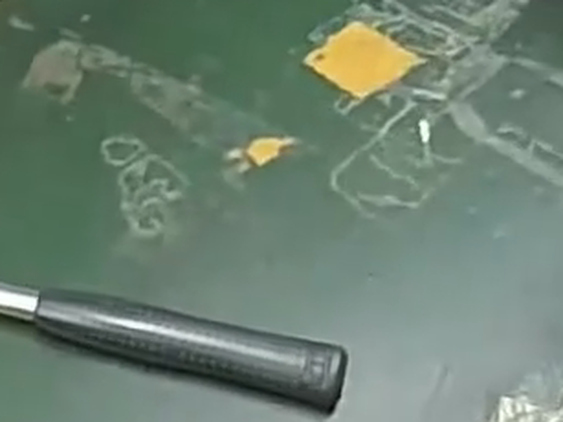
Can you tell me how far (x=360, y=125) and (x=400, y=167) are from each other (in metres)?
0.032

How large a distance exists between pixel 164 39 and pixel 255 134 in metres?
0.080

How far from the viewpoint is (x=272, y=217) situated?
52.0 cm

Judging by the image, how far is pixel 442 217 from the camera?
528 millimetres

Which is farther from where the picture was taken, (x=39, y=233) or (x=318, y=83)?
(x=318, y=83)

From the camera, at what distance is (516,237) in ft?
1.727

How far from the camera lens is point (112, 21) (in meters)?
0.589

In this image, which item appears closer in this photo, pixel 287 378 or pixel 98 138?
pixel 287 378

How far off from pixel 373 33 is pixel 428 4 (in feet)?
0.140

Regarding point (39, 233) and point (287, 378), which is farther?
point (39, 233)

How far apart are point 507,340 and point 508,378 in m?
0.019

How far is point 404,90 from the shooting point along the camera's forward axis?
57.4cm

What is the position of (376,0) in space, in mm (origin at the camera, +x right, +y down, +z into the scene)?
(52, -116, 613)

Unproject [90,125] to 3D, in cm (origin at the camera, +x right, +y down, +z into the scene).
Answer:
(-9.5, -4.2, 54.5)

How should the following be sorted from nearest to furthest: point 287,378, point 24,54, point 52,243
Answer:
point 287,378 < point 52,243 < point 24,54

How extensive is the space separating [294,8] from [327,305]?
0.613ft

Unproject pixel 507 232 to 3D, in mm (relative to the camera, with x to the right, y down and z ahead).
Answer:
(104, 9, 527)

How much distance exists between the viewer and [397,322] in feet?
1.624

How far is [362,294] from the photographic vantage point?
500 mm

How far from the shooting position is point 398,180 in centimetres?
53.8

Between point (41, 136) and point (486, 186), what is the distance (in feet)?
0.713

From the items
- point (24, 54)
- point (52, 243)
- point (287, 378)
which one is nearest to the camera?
point (287, 378)

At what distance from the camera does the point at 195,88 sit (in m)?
0.565
